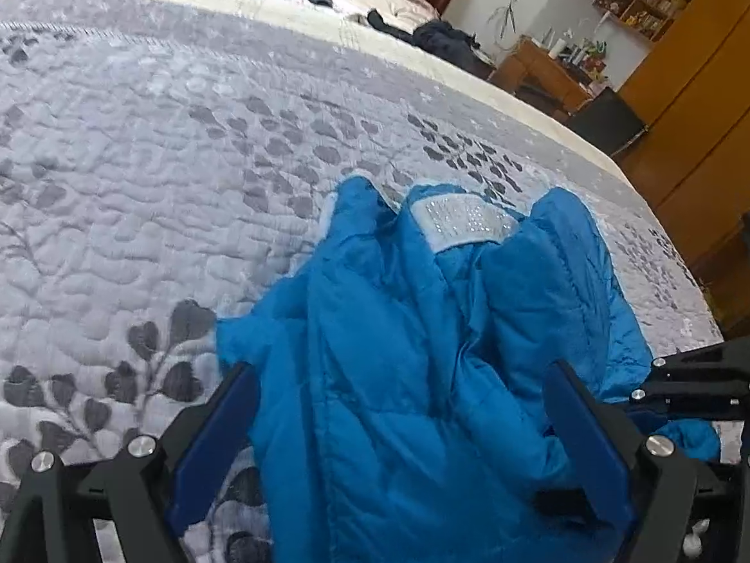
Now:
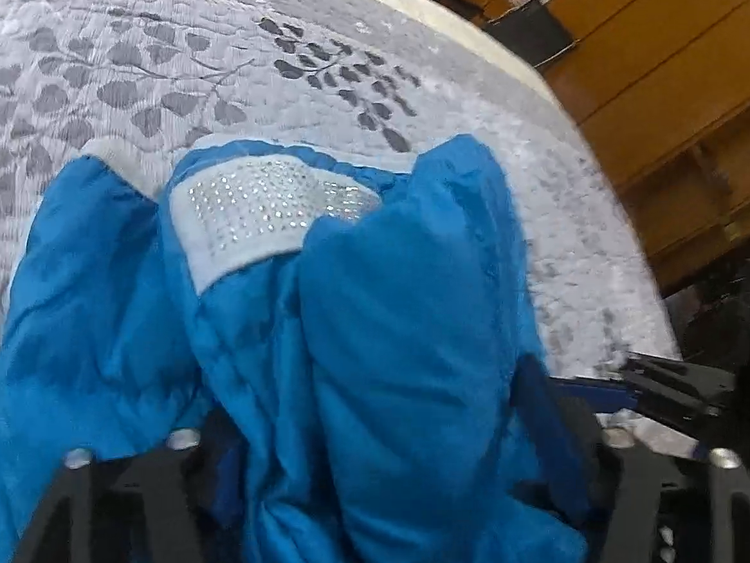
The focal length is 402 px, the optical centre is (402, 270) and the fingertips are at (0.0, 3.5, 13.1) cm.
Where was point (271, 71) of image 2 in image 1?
[422, 154]
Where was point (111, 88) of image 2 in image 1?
[321, 150]
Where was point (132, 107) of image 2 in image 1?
[338, 164]
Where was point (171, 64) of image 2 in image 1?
[357, 140]
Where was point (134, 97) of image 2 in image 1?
[338, 158]
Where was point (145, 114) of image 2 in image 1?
[348, 170]
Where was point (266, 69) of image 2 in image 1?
[419, 151]
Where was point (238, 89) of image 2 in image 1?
[405, 164]
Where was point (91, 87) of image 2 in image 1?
[306, 146]
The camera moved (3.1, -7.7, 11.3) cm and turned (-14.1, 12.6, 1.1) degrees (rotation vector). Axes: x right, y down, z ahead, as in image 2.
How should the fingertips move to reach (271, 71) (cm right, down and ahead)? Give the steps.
In image 1: (422, 154)
Lens distortion: too large to triangulate
Estimated depth ~ 28.1 cm
Right of the camera ~ -10.5 cm
Down from the camera ~ -15.9 cm
From the fingertips = (right, down, depth) - fingertips = (-10.5, -15.9, 28.1) - (0.0, 3.5, 13.1) = (-10.5, -19.4, 15.0) cm
Between the fingers? no
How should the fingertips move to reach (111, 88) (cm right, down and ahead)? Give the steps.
In image 1: (321, 150)
Lens distortion: too large to triangulate
Estimated depth ~ 18.3 cm
Right of the camera ~ -18.2 cm
Down from the camera ~ -11.4 cm
From the fingertips = (right, down, depth) - fingertips = (-18.2, -11.4, 18.3) - (0.0, 3.5, 13.1) = (-18.2, -14.9, 5.2) cm
Between the fingers? no
